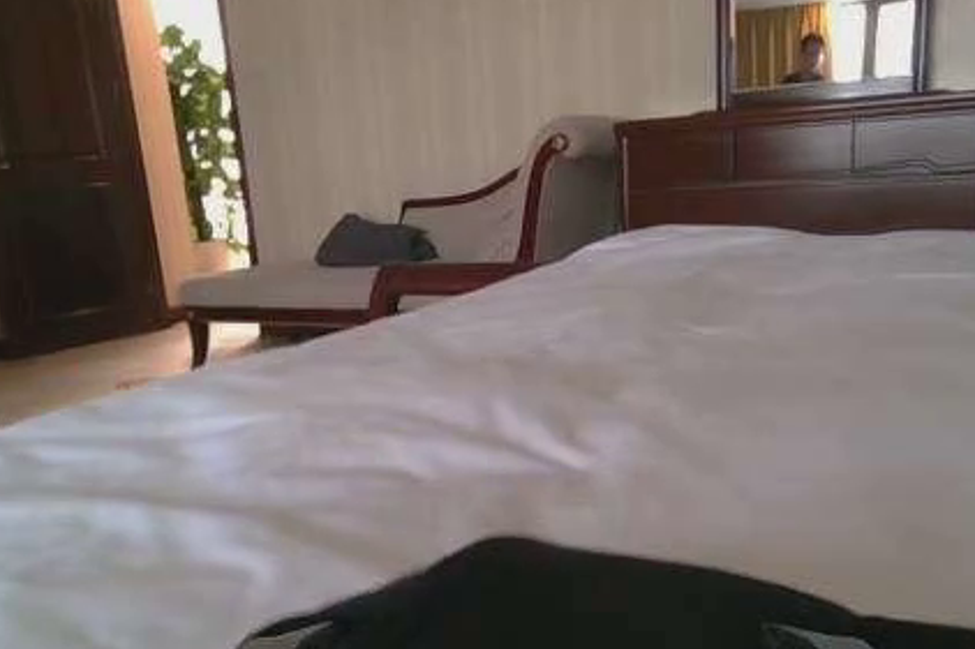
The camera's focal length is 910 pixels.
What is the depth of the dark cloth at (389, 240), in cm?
377.1
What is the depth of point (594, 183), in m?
3.171
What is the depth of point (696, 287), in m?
0.880
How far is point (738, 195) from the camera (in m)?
2.886
